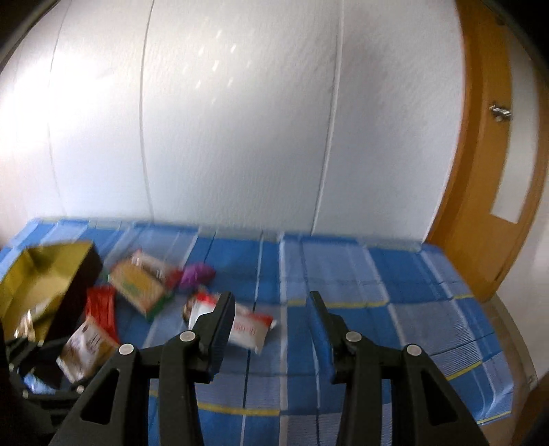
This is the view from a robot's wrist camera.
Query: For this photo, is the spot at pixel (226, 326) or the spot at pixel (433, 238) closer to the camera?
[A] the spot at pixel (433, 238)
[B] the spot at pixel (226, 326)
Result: B
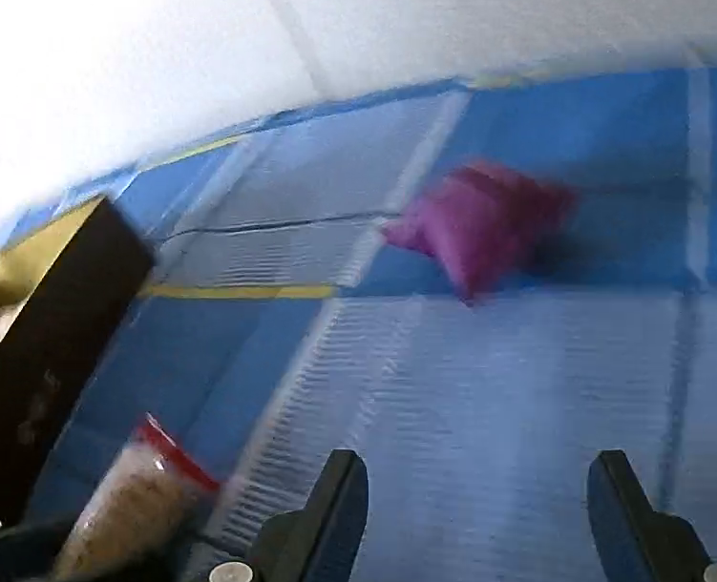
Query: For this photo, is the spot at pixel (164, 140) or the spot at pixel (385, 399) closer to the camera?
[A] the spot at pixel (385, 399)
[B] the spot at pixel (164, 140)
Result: A
